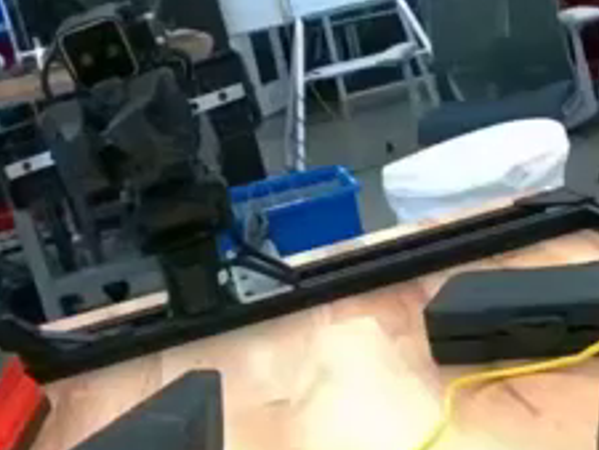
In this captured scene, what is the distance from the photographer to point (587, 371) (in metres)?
0.53

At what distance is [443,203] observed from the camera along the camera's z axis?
1847mm

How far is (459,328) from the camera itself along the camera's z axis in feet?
1.88

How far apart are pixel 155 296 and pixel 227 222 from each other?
16.0 centimetres

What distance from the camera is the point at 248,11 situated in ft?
15.58

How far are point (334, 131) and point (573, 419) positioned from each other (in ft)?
14.44

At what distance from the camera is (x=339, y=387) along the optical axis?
0.59 m

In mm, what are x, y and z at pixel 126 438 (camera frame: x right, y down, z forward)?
(-17, 21, 84)

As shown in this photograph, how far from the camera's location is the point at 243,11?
186.88 inches

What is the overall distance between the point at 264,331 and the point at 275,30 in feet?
14.09

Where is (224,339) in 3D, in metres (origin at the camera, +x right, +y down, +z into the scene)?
(-0.063, 0.099, 0.743)

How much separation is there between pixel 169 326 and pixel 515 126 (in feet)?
4.84

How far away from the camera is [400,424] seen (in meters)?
0.52

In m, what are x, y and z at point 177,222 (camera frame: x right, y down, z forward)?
(-0.102, -0.001, 0.730)

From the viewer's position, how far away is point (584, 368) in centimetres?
53.1

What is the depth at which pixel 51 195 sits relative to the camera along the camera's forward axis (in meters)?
0.62
